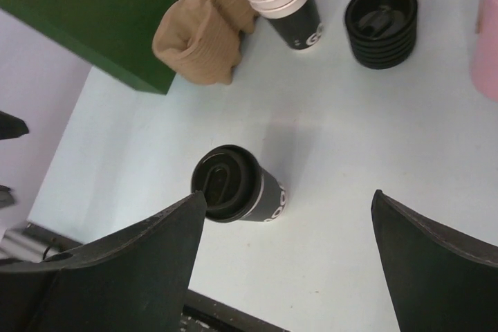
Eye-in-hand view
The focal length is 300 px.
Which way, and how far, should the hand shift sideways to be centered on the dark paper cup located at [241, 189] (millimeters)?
left by 49 millimeters

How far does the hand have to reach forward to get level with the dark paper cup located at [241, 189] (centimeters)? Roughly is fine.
10 centimeters

